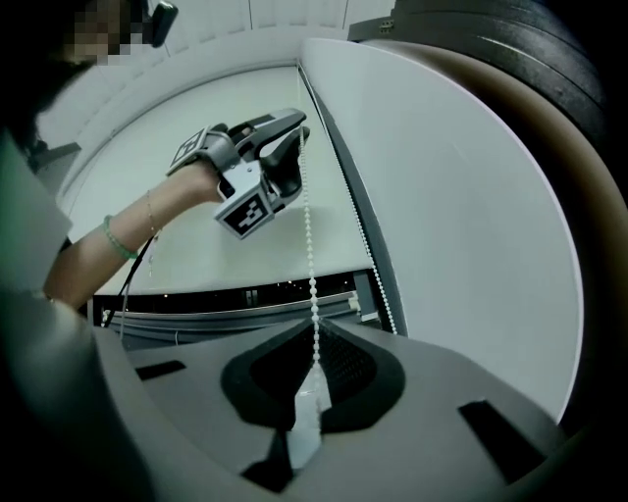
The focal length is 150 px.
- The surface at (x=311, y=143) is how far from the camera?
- Maybe 14.1 inches.
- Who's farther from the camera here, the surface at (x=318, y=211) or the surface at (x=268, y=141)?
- That would be the surface at (x=318, y=211).
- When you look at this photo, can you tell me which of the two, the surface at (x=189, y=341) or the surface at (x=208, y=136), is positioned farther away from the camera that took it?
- I'd go with the surface at (x=189, y=341).
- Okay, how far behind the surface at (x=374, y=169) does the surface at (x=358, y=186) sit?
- My estimate is 1.8 inches.
